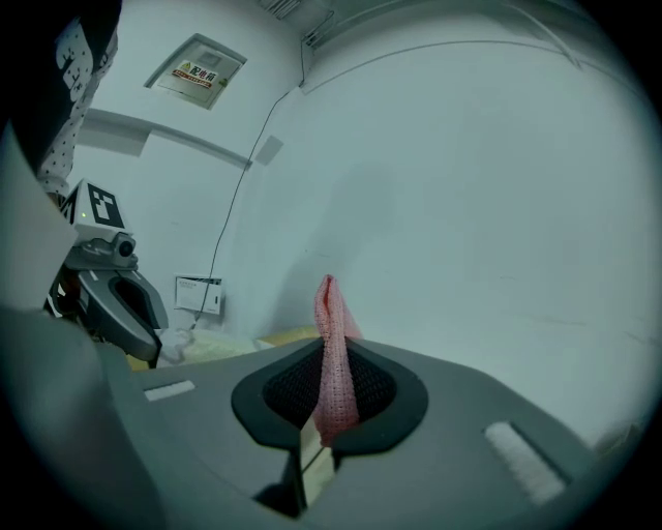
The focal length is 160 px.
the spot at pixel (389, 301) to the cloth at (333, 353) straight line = 34 centimetres
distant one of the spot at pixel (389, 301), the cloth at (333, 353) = the spot at pixel (389, 301)
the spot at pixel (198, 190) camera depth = 69 centimetres
